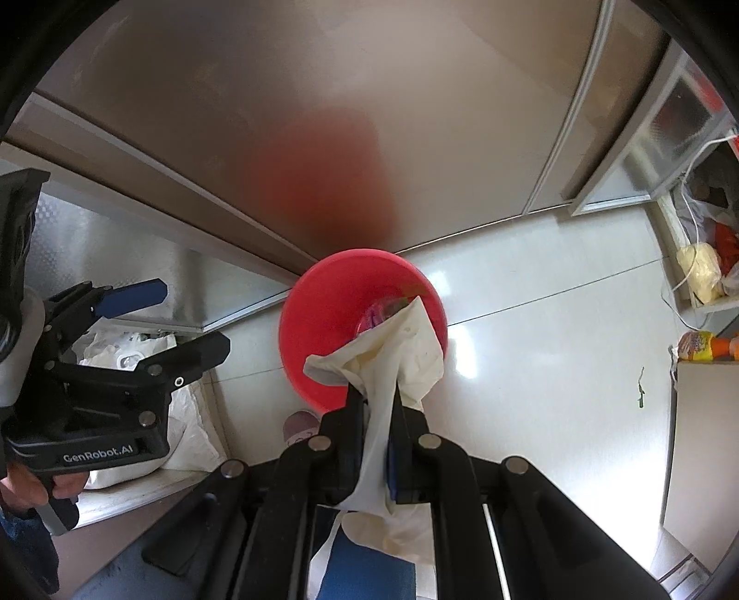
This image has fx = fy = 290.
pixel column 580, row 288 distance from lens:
17.7in
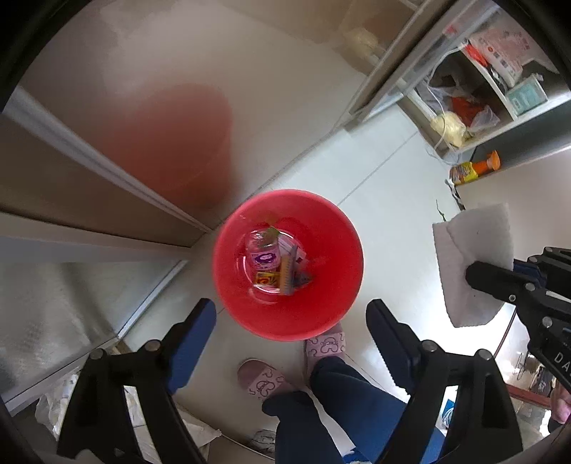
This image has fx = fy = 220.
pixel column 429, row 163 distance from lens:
24.0in
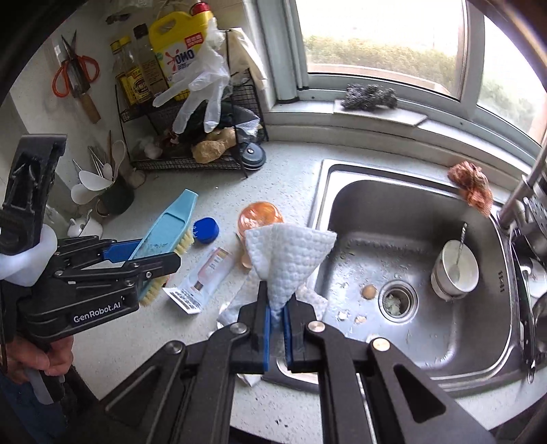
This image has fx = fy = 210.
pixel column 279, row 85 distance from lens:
16.3in
